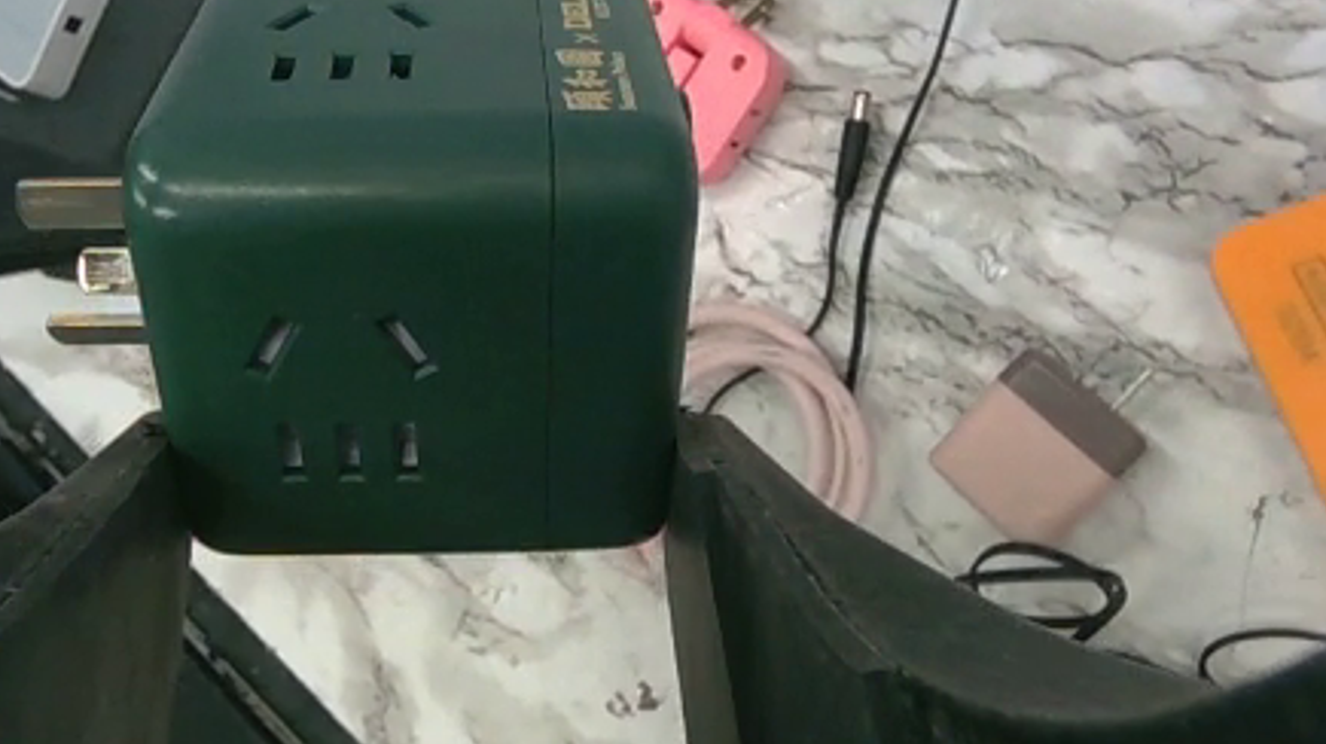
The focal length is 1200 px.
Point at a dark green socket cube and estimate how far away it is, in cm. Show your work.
Position in the image: (403, 260)
Endpoints: (135, 265), (690, 265)
Apparent span = 690 - 135 = 555 px
Real span ~ 5.5 cm
Depth = focal length * real span / apparent span = 1200 * 5.5 / 555 = 11.9 cm
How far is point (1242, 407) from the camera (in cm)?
32.7
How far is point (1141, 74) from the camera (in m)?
0.354
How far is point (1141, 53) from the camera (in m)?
0.355
